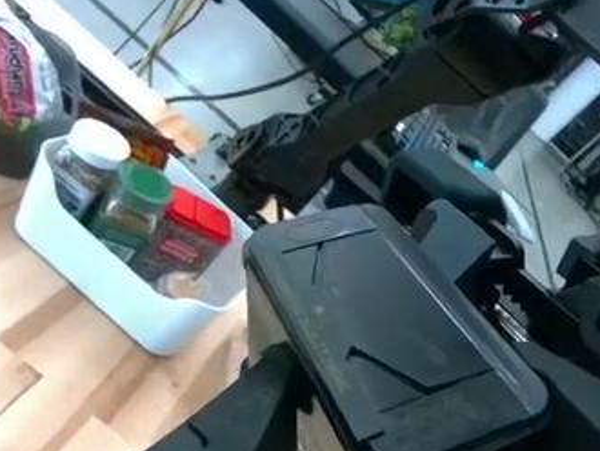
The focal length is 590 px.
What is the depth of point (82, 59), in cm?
73.2
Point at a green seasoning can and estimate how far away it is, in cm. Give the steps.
Location: (140, 195)
Edge pixels: (108, 248), (154, 168)
Apparent span = sqrt((154 - 108)^2 + (248 - 168)^2) = 92 px
Physical span ≈ 7.5 cm
Depth = focal length * physical span / apparent span = 590 * 7.5 / 92 = 48.1 cm
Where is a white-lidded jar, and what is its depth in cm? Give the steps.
Location: (88, 160)
Edge pixels: (58, 198), (111, 128)
Apparent span = sqrt((111 - 58)^2 + (198 - 128)^2) = 88 px
Physical span ≈ 6.9 cm
Depth = focal length * physical span / apparent span = 590 * 6.9 / 88 = 46.3 cm
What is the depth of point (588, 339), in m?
0.159
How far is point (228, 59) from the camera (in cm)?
338.8
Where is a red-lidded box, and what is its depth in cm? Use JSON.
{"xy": [191, 233], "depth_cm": 52.0}
